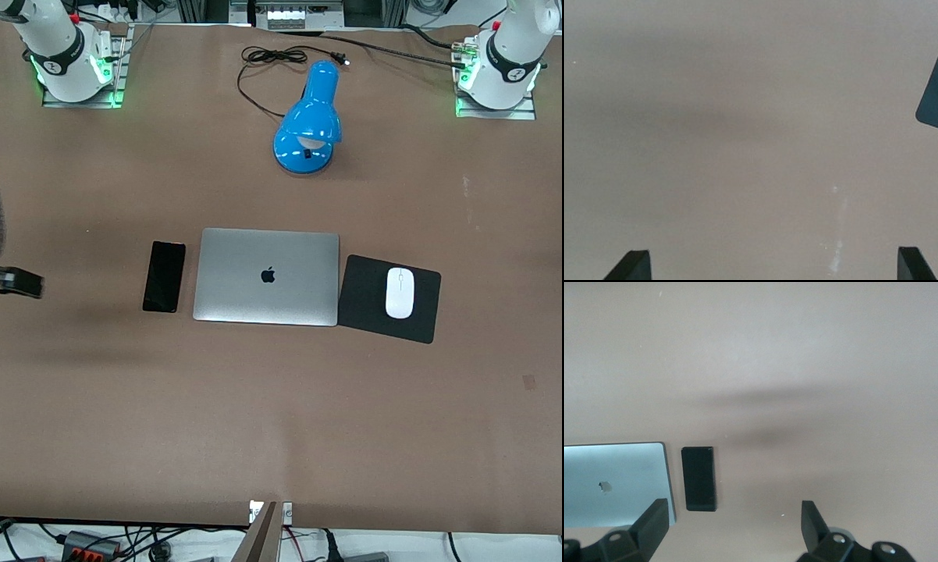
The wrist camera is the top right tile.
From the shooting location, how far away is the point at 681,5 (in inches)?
20.10

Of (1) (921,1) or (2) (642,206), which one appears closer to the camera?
(1) (921,1)

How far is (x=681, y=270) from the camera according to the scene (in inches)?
25.42

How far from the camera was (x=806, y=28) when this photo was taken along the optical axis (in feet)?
1.63

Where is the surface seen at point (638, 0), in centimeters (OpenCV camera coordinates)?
(-13.7, -17.2, 51.6)

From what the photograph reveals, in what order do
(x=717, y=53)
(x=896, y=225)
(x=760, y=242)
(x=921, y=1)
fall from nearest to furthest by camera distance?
1. (x=921, y=1)
2. (x=717, y=53)
3. (x=896, y=225)
4. (x=760, y=242)

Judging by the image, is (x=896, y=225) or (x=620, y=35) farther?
(x=896, y=225)

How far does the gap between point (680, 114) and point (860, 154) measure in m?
0.24

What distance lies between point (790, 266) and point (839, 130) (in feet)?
0.72

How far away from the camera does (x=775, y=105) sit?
0.54 meters

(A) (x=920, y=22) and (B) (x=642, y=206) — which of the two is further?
(B) (x=642, y=206)

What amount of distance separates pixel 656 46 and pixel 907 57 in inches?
12.41

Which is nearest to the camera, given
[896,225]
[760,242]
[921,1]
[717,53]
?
[921,1]

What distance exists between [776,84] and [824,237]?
23.0cm

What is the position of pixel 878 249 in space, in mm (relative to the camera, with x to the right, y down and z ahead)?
(181, 155, 588)

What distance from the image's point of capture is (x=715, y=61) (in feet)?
1.73

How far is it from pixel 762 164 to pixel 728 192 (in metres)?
0.07

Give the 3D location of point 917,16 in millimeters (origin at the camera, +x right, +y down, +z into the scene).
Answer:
(200, -148, 471)

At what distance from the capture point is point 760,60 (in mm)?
519

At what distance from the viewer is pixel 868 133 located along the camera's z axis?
1.742 ft

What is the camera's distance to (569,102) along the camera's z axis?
1.896 ft

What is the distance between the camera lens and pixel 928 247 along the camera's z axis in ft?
1.89

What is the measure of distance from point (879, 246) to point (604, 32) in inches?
18.35
